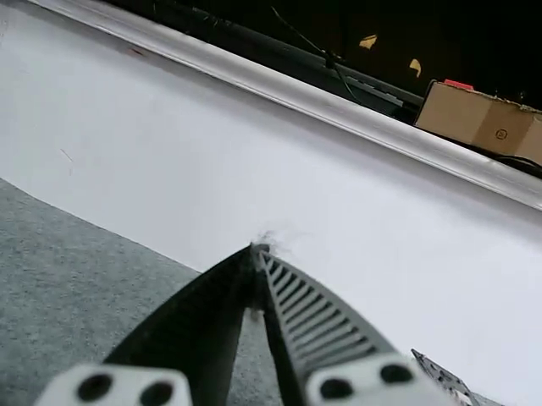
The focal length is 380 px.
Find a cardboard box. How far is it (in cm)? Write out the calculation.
Position in the image: (500, 126)
Edges: (477, 146), (492, 97)
Span in the image = √((492 − 477)² + (146 − 97)²) = 51 px
Real span ≈ 5.5 cm
Depth = focal length × real span / span in the image = 380 × 5.5 / 51 = 41.0 cm
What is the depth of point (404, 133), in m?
0.42
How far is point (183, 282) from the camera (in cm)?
44.5
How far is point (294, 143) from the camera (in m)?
0.44
